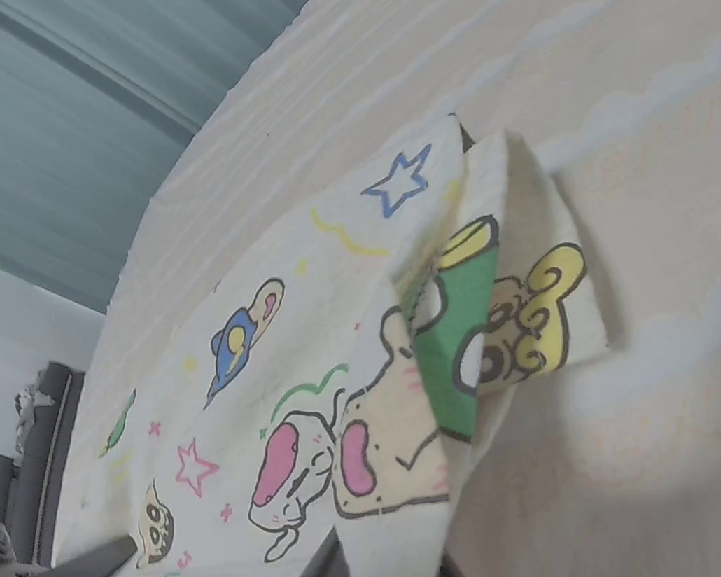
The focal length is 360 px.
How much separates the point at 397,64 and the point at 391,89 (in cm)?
3.4

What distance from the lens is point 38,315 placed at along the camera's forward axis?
1.839 meters

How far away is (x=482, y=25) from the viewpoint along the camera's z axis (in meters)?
0.192

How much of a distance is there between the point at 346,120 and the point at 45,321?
2570mm

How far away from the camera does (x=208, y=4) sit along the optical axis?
1.046m

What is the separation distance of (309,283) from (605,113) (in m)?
0.121

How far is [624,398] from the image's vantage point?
0.072 meters

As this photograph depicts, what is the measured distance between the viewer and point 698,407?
59 mm

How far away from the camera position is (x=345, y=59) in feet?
1.105

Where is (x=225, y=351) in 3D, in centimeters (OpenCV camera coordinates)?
(-5.5, 2.5, 14.1)

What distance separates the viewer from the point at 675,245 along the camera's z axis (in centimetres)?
7.8

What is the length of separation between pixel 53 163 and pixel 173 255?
154.1cm

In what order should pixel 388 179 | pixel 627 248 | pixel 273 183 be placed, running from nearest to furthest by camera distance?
pixel 627 248
pixel 388 179
pixel 273 183

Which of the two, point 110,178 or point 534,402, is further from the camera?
point 110,178

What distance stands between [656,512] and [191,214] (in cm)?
59.2

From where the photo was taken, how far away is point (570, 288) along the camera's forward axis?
81mm

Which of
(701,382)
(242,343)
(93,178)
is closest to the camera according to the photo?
(701,382)

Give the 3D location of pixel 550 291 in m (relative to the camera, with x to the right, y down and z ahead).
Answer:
(0.048, 0.000, 0.085)

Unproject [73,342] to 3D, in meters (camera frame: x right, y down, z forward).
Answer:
(-1.848, 0.309, 1.957)

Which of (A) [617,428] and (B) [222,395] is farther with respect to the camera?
(B) [222,395]

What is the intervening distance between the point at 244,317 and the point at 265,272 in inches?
0.78

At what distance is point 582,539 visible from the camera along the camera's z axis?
2.35 inches
